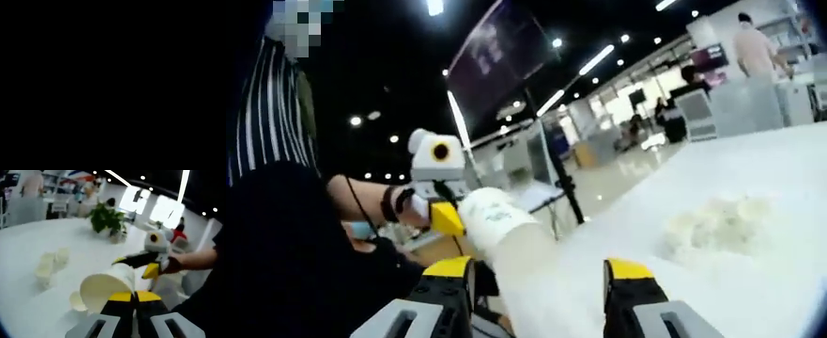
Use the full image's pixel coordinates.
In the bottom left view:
Q: How far is the cream paper cup located at (108, 289) from where the picture was taken, in feet?
A: 0.3 feet
Q: Estimate how far from the lens pixel (138, 200) is. (Unit: feet)
A: 6.4 feet
Q: Estimate, in the real 3D scene, the distance from the cream paper cup located at (108, 289) to pixel (157, 206). (Unit: feet)
A: 18.2 feet
Q: Which is closer to where the photo was taken from, pixel (61, 217) or pixel (137, 250)?
A: Pixel (137, 250)
Q: What's the depth of pixel (193, 177) in this frame, in feet?
A: 4.8 feet
Q: Please tell me whether pixel (157, 206) or pixel (197, 236) is farther from the camera.
A: Pixel (157, 206)
Q: I want to know how far pixel (63, 278) is from the camera. (Unit: feet)
A: 1.4 feet
Q: Tell me how far it is between pixel (61, 217) and pixel (137, 250). (Unit: feet)
A: 9.0 feet
